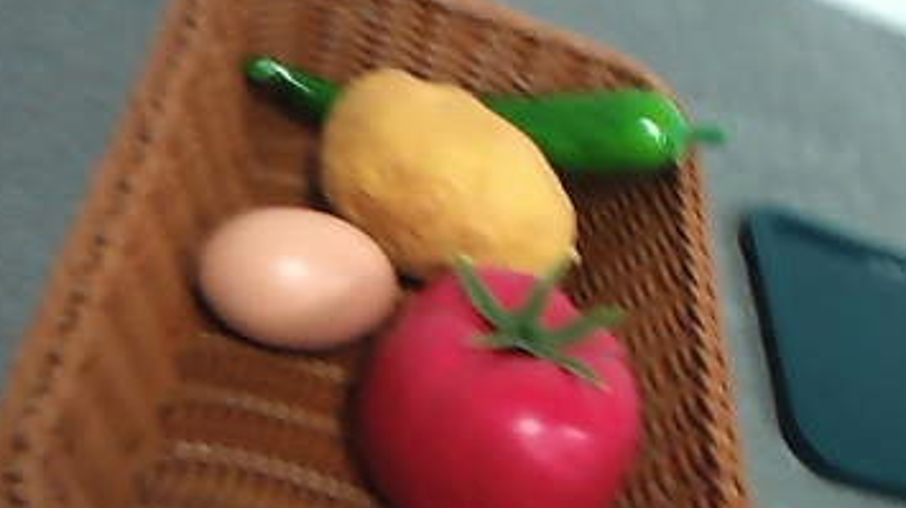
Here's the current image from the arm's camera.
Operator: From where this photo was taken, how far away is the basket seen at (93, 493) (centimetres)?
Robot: 28.7cm from the camera.
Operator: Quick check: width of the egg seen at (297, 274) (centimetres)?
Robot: Around 6.0cm, I'd say.
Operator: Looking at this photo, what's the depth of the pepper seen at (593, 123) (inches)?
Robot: Its depth is about 17.1in.
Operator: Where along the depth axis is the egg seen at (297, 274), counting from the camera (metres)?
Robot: Its depth is about 0.343m.
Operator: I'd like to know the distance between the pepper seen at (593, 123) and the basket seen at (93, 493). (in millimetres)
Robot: I get 227mm.
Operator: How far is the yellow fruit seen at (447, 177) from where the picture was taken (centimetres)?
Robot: Its depth is about 37.4cm.
